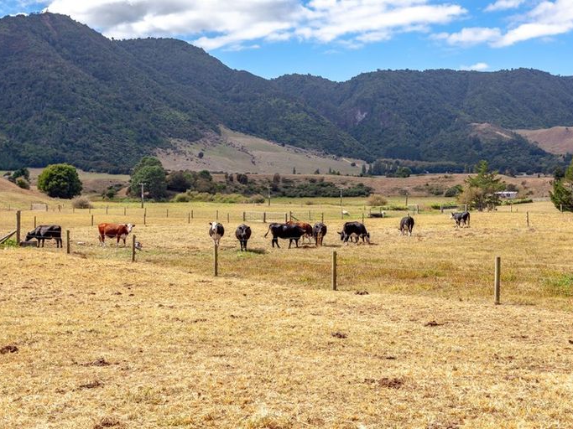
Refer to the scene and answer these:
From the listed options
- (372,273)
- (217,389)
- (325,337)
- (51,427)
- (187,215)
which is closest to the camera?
(51,427)

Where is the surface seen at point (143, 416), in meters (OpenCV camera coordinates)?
(-1.96, 2.76, 8.28)

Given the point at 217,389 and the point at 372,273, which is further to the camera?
the point at 372,273

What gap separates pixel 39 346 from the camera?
1188cm

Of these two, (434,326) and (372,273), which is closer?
(434,326)

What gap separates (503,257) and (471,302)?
37.4 ft

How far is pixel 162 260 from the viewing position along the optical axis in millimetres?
27207

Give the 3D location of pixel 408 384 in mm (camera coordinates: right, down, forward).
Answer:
(1946, 2718, 9660)

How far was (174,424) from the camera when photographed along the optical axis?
7982 mm

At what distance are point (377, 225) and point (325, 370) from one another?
42.0 m

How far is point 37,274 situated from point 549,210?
220ft

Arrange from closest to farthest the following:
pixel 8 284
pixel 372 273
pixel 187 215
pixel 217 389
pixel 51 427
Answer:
pixel 51 427 → pixel 217 389 → pixel 8 284 → pixel 372 273 → pixel 187 215

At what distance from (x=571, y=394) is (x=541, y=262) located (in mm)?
18419

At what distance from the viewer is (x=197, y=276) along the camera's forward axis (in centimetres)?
2232

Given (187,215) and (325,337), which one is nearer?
(325,337)

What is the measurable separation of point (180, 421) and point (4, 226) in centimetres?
4322

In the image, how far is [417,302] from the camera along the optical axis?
1727 cm

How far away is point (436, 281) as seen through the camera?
20.9m

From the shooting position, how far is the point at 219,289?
19.3 metres

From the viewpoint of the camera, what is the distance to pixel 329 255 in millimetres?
28941

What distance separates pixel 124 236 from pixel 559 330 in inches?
1042

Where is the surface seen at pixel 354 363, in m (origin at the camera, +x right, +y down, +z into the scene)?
(1.24, 2.71, 10.98)

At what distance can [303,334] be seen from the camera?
13.2m
